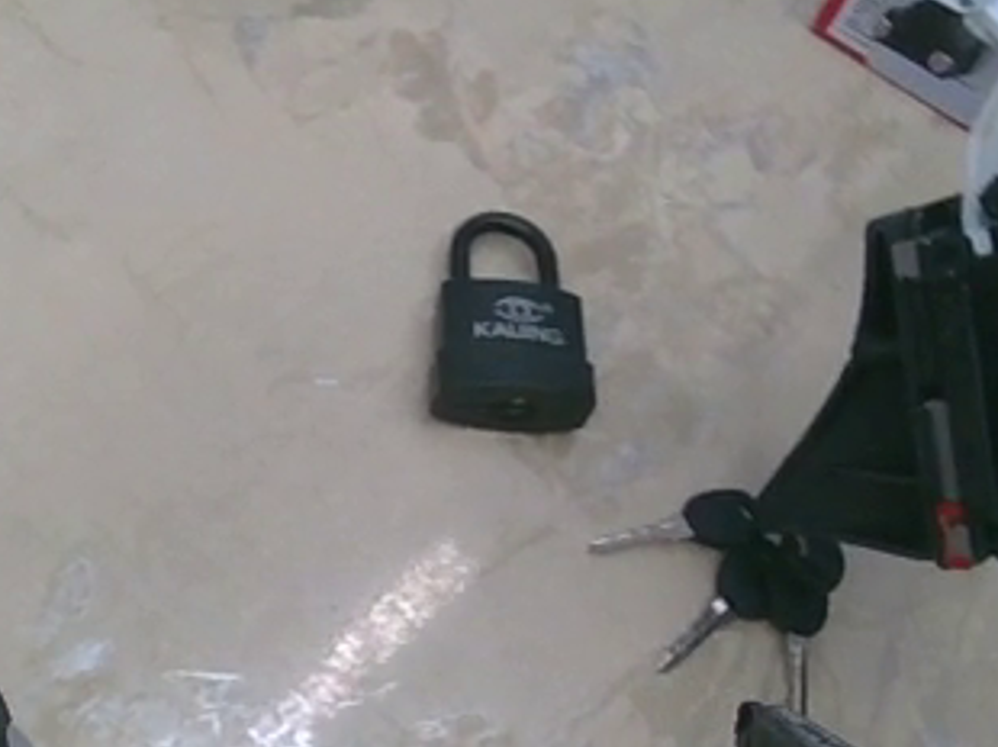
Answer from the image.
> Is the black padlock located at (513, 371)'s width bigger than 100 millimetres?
no
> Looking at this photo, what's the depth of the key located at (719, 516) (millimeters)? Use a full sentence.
The key located at (719, 516) lies at roughly 449 millimetres from the camera.
